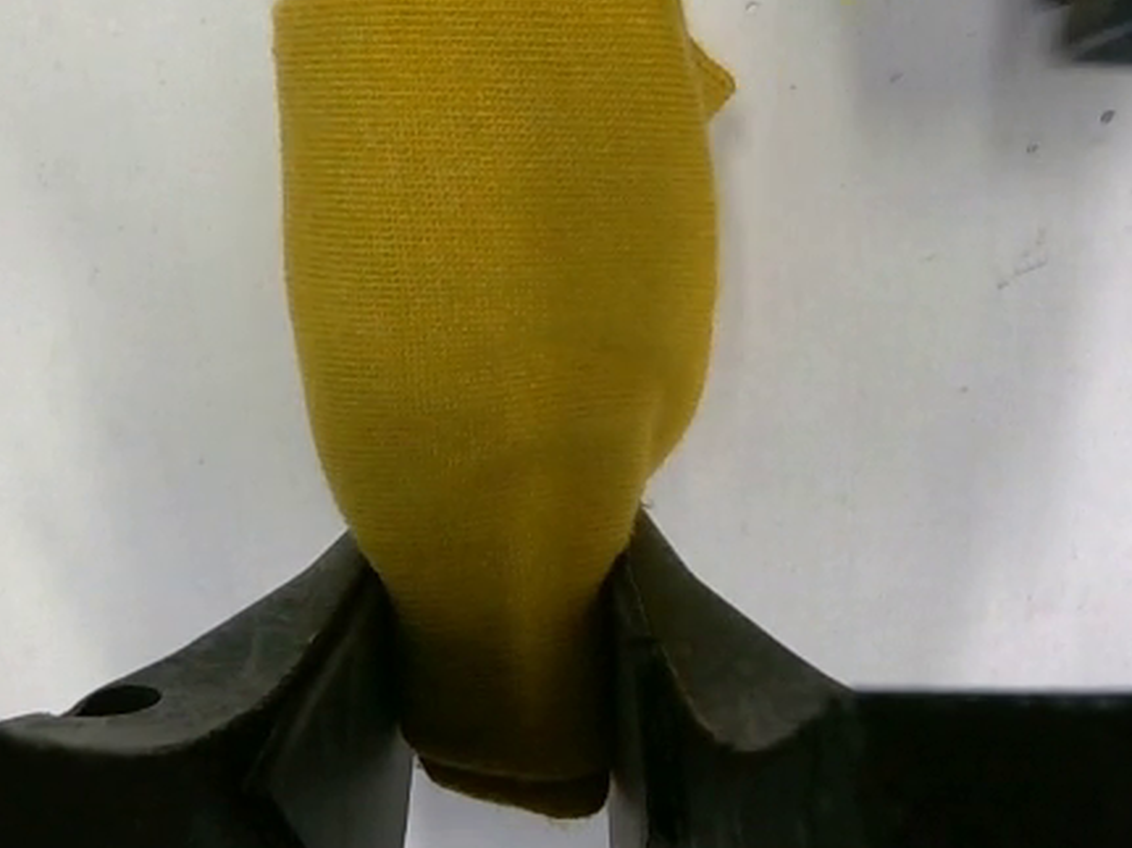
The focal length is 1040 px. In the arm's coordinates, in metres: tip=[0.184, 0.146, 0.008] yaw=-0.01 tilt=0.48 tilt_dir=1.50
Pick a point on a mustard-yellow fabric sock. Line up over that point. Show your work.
Mustard-yellow fabric sock: at (500, 108)
Going straight down, the gripper lands at: (509, 505)
Gap right in the image ≈ 0.001 m
Gap up in the image ≈ 0.061 m
Image right, in the arm's axes = (cos(yaw), sin(yaw)) = (cos(-0.01), sin(-0.01)) = (1.000, -0.010)
Image up, in the arm's axes = (-sin(yaw), cos(yaw)) = (0.010, 1.000)
Move = gap right × image right + gap up × image up = 0.001 × (1.000, -0.010) + 0.061 × (0.010, 1.000) = (0.002, 0.061) m
Goal = tip + move = (0.184, 0.146) + (0.002, 0.061) = (0.186, 0.207) m
Length of the move = √(0.002² + 0.061²) = 0.061 m
Lined up already (within 0.02 m)? 0.061 ≥ 0.02, so no
